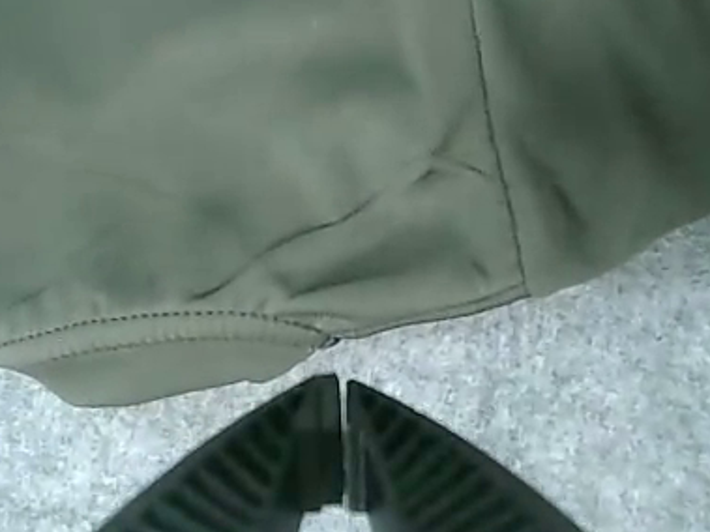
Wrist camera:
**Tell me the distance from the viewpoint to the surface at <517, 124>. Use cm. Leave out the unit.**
18.8

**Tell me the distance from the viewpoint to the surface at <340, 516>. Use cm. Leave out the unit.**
22.3

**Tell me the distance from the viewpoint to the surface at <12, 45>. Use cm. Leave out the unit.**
20.1

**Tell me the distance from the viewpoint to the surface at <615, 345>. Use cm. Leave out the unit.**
19.9

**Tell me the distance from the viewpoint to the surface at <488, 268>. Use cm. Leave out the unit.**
19.7

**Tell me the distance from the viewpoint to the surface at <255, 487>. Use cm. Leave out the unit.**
10.6

